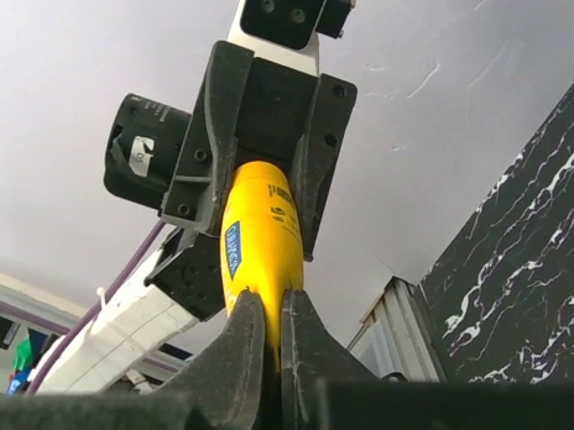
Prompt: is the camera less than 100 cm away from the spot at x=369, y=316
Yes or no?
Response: yes

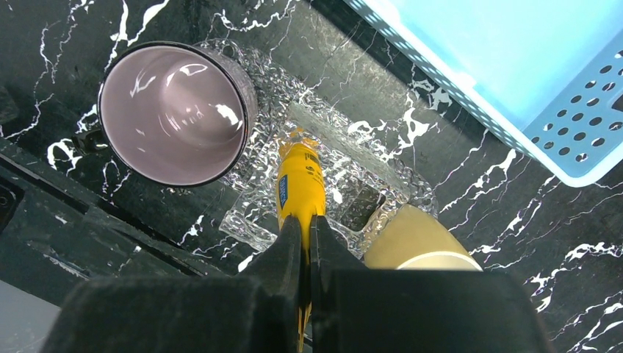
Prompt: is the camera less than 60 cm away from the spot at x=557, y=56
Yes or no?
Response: yes

